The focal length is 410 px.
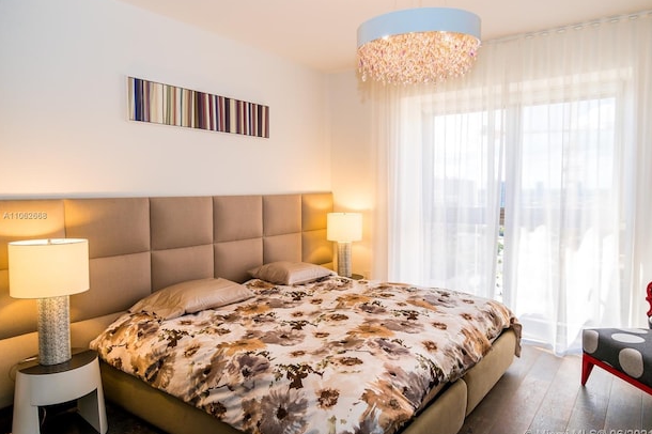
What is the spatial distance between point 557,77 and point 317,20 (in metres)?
1.98

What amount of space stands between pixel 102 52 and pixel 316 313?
219cm

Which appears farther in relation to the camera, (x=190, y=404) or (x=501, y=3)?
(x=501, y=3)

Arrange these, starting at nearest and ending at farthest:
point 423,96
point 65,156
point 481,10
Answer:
point 65,156 → point 481,10 → point 423,96

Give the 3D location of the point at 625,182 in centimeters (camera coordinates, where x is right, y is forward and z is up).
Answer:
(226, 310, 26)

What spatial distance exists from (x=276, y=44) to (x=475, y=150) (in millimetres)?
2015

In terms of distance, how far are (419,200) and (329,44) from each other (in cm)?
170

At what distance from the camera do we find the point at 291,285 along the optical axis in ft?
10.8

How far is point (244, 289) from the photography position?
2.94 metres

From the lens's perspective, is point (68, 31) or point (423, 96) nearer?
point (68, 31)

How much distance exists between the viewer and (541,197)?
11.3 feet

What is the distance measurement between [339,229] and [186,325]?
6.50 ft

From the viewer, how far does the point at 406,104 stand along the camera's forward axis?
4.09 meters

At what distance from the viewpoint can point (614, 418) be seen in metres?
2.37

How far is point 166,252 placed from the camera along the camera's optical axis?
291 cm

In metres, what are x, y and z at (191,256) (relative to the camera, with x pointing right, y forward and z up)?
(-1.01, 3.07, -0.29)

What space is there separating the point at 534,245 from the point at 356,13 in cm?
237

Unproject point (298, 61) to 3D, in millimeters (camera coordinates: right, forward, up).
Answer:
(-275, 4102, 1566)

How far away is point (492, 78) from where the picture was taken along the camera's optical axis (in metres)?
3.60

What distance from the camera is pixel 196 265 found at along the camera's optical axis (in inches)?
122

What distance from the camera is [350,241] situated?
4055 mm

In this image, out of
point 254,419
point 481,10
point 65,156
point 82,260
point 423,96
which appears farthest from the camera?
point 423,96

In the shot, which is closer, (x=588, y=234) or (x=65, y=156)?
(x=65, y=156)
